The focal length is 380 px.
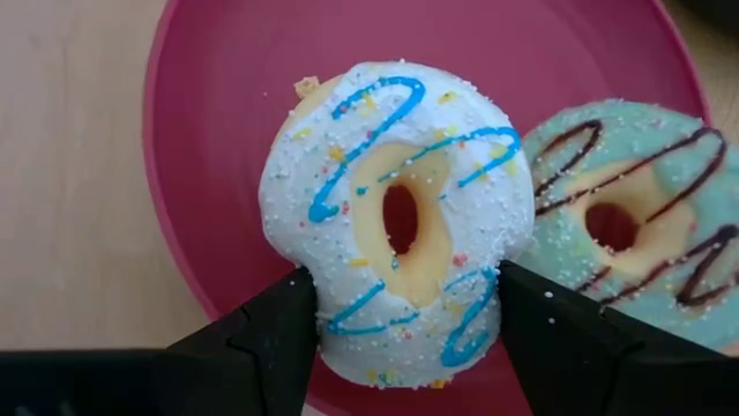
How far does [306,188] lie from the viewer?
81 millimetres

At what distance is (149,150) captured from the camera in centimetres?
10.6

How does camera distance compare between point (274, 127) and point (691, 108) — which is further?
point (691, 108)

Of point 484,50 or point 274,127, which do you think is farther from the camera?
point 484,50

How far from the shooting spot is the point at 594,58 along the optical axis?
0.498ft

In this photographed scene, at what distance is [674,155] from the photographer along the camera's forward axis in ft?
0.358

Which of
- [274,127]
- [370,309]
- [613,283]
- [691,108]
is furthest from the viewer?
[691,108]

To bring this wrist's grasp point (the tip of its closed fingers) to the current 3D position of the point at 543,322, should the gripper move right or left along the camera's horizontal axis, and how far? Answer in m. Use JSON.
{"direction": "right", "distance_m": 0.026}

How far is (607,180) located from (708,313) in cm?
4.2

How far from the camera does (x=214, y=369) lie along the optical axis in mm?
46

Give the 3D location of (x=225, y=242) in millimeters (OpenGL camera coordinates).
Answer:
(-43, -10, -111)

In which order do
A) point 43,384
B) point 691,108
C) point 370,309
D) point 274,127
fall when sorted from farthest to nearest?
point 691,108, point 274,127, point 370,309, point 43,384

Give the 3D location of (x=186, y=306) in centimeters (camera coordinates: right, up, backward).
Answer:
(-5.8, -3.0, -11.7)

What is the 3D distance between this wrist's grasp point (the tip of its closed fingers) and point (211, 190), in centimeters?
6.3

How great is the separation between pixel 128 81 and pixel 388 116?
0.099m

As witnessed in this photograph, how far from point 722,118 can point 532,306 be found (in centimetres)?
16.3

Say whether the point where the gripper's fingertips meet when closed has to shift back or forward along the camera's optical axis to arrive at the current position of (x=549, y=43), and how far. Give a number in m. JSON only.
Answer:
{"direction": "forward", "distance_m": 0.042}

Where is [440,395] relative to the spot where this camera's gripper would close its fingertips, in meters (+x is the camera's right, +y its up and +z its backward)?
(0.011, -0.038, -0.004)

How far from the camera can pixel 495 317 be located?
0.285ft

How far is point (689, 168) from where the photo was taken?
10.8 centimetres

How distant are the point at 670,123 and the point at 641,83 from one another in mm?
47

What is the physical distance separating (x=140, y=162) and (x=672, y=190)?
0.540 feet

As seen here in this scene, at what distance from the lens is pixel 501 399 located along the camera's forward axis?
0.117 meters

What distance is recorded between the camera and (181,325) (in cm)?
11.5

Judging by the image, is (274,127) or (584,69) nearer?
(274,127)

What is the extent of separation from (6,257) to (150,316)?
45mm

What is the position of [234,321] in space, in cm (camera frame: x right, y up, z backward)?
(-2.4, -2.0, -6.7)
